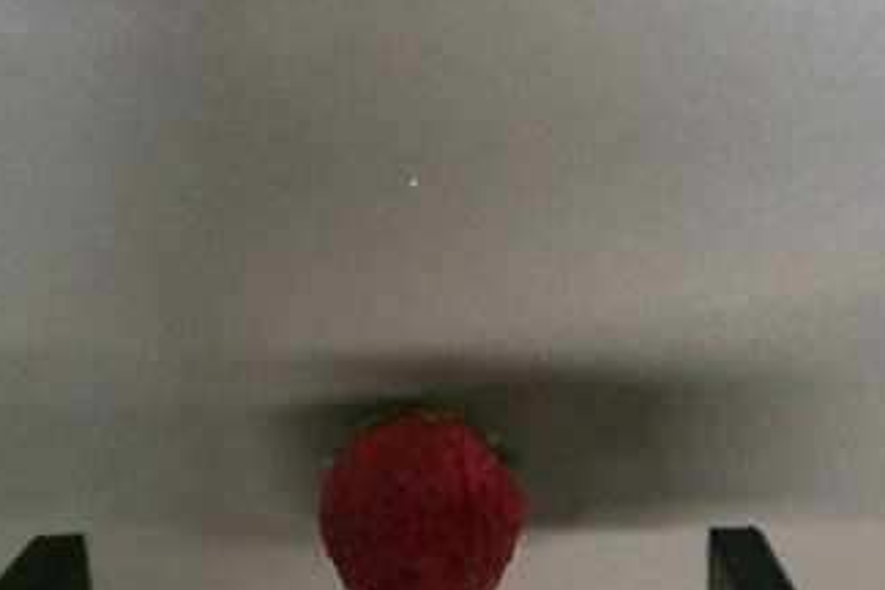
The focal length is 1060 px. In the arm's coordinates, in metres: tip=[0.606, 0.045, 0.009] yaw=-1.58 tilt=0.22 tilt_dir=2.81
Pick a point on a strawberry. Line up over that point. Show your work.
Strawberry: at (419, 503)
Going straight down, the gripper lands at: (401, 552)
Gap right in the picture ≈ 0.004 m
Gap up in the picture ≈ 0.013 m
Picture right, in the arm's axes = (cos(yaw), sin(yaw)) = (cos(-1.58), sin(-1.58)) = (-0.009, -1.000)
Picture up, in the arm's axes = (-sin(yaw), cos(yaw)) = (1.000, -0.009)
Move = gap right × picture right + gap up × picture up = 0.004 × (-0.009, -1.000) + 0.013 × (1.000, -0.009) = (0.013, -0.004) m
Goal = tip + move = (0.606, 0.045) + (0.013, -0.004) = (0.619, 0.041) m
Length of the move = √(0.013² + (-0.004)²) = 0.014 m
Lined up before moving (within 0.02 m)? 0.014 < 0.02, so yes
